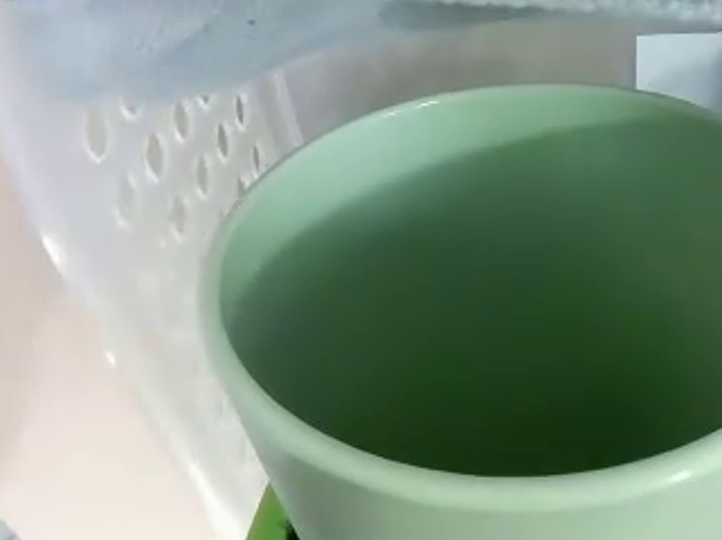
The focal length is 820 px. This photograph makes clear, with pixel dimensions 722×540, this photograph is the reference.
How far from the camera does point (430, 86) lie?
6.93 inches

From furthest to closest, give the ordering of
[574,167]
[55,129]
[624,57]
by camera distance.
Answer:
[55,129] → [624,57] → [574,167]

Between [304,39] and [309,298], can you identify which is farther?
[304,39]

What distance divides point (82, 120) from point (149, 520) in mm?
176

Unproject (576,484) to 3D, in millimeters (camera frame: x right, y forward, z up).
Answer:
(19, 70, -20)

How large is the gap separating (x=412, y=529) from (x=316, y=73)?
0.121 m

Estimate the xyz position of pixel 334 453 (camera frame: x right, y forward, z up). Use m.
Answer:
(-0.003, 0.079, -0.018)

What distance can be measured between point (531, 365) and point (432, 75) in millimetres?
69

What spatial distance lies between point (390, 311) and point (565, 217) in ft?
0.106

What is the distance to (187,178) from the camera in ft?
0.653

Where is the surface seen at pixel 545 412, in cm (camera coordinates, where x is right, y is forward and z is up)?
(3.4, 14.9, -2.7)

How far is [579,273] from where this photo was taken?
0.432 ft

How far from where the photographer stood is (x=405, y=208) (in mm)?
125

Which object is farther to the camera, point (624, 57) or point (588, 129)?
point (624, 57)

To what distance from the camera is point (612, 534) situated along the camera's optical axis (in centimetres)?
7.3

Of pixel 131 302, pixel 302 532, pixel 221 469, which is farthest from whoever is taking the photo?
pixel 221 469

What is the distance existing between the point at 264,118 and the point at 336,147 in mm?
73

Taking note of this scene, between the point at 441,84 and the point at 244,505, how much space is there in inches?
7.15

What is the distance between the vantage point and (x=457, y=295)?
136 millimetres

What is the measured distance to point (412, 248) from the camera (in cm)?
12.9

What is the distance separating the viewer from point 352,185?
0.119 metres

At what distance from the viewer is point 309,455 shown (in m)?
0.079
